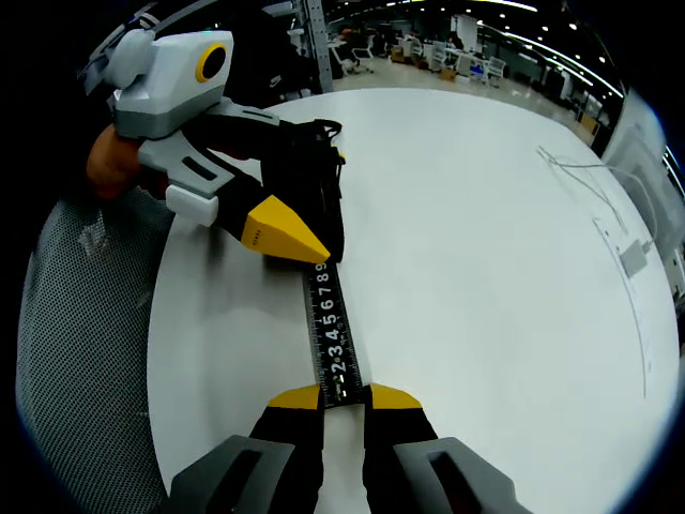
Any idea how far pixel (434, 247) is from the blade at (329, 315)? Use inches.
3.8
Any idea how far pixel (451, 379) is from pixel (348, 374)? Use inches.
2.6
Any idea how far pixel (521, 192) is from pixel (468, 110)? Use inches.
9.6
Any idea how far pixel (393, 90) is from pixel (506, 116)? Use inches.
10.4
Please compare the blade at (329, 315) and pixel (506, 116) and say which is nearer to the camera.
blade at (329, 315)
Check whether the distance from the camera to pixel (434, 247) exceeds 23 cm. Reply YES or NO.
NO
